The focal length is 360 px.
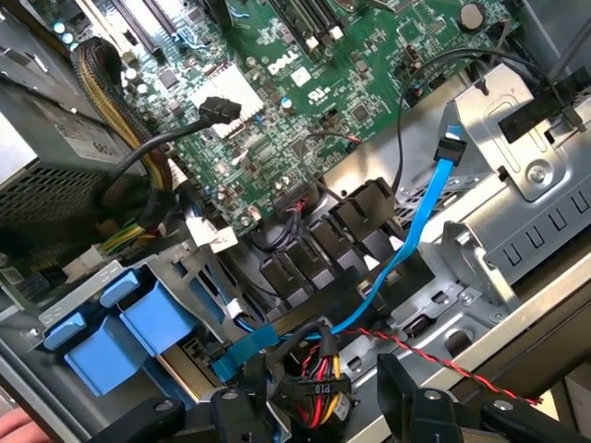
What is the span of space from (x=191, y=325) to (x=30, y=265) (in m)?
0.095

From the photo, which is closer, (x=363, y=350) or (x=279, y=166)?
(x=363, y=350)

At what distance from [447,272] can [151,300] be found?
180mm

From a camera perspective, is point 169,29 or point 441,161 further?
point 169,29

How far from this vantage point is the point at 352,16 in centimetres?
29.8

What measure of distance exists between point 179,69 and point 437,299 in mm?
260

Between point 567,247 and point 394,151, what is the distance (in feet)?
0.492

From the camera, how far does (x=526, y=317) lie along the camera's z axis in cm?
16.9

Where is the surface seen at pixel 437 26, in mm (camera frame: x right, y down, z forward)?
(121, -170, 305)

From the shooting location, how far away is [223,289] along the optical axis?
23.8cm

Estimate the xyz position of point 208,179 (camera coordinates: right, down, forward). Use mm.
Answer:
(-71, -38, 299)

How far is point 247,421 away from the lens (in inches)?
3.37

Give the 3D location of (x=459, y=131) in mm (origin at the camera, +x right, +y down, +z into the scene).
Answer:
(98, -56, 215)

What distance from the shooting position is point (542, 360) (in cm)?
16.9

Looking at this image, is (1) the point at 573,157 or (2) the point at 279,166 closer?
(1) the point at 573,157

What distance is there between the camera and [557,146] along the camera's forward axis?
0.236 m

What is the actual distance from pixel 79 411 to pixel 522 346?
0.209 meters

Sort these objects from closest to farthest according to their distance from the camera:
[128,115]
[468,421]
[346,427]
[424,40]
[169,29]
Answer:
[468,421], [346,427], [128,115], [169,29], [424,40]

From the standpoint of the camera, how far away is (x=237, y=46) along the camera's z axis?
0.962 ft

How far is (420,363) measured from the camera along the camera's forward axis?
0.619ft

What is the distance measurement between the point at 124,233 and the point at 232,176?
102mm

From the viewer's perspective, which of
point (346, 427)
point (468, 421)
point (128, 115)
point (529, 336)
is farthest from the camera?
point (128, 115)

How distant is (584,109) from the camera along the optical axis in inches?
9.26
